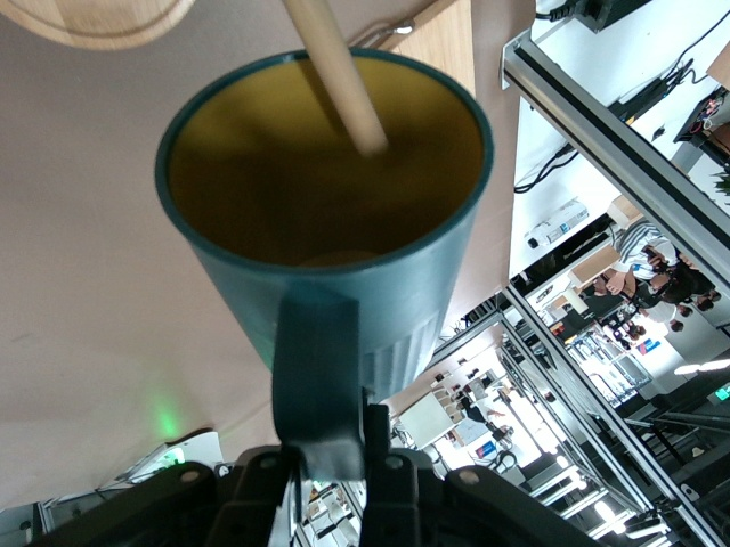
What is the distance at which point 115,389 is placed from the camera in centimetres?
70.0

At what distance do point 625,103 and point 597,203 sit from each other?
0.65 metres

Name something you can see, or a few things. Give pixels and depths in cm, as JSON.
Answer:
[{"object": "thin wooden peg", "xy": [337, 74], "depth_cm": 11.9}, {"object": "cup", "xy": [332, 194], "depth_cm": 17.3}]

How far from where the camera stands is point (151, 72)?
33.6cm

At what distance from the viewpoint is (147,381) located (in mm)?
740

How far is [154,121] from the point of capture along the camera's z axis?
0.37 m

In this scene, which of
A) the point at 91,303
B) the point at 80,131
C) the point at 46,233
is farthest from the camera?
the point at 91,303

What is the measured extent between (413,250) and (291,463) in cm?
6.7

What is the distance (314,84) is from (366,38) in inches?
12.79

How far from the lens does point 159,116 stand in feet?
1.21

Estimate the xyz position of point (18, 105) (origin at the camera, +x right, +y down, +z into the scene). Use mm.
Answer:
(-244, -121, 306)

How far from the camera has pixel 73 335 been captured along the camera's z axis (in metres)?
0.54

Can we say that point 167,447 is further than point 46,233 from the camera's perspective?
Yes

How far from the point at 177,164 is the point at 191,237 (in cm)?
3.1

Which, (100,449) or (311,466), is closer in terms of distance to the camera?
(311,466)

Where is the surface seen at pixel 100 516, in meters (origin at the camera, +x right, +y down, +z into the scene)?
(-0.058, 0.052, 0.095)

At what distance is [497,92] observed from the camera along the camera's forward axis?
0.61 meters

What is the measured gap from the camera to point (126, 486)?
43.09 inches
